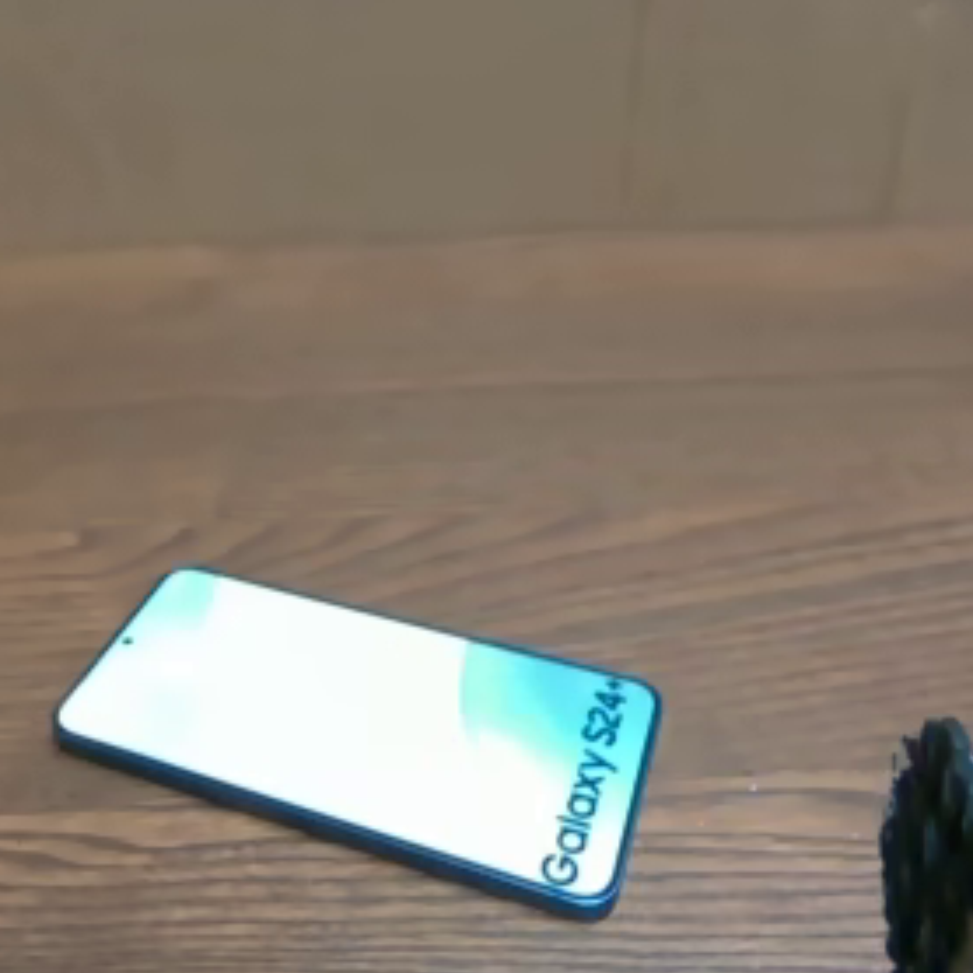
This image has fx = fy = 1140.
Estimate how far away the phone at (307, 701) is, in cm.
32.1
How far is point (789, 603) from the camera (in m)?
0.358
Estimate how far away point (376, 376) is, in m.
0.489
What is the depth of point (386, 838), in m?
0.278
